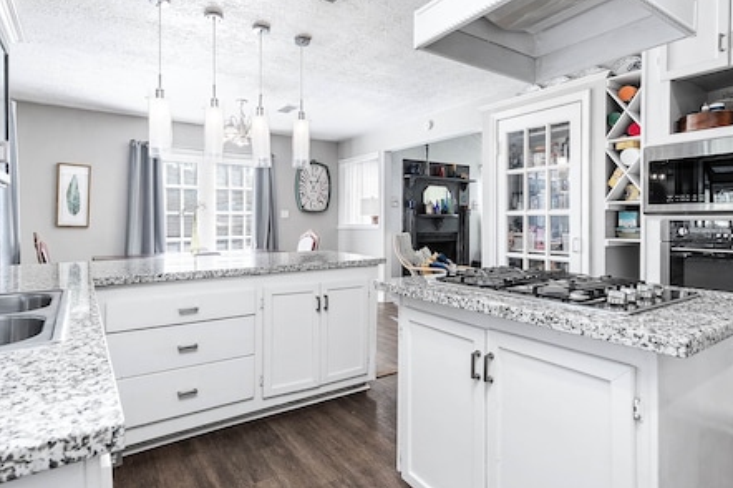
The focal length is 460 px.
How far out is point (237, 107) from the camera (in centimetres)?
493

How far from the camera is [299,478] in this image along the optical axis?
2.09 meters

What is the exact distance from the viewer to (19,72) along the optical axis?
391 cm

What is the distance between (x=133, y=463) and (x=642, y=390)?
220 centimetres

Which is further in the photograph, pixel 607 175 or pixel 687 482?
pixel 607 175

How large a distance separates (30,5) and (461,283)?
303 cm

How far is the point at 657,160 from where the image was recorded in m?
2.72

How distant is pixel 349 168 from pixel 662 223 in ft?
16.0

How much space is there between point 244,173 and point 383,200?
79.3 inches

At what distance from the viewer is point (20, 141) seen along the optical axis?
4858 millimetres

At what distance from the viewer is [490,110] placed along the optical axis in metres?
4.15

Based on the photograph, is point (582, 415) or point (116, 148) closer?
point (582, 415)

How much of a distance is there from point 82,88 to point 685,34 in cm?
491

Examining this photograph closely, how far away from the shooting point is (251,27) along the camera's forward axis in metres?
2.97

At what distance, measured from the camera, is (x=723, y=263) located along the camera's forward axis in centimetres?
251

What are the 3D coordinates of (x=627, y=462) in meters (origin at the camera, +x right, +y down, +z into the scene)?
(0.64, 0.53, 1.15)

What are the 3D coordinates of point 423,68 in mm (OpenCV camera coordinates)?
(486, -1498, 3832)

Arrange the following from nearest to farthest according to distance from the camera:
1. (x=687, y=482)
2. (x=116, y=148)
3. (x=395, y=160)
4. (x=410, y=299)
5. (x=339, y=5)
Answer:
(x=687, y=482)
(x=410, y=299)
(x=339, y=5)
(x=116, y=148)
(x=395, y=160)

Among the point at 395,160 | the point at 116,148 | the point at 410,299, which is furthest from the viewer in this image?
the point at 395,160

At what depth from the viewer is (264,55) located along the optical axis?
11.4 feet

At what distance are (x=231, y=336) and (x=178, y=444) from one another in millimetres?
591

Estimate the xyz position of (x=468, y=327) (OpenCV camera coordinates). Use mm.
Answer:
(339, 275, 1535)

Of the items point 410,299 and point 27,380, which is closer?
point 27,380
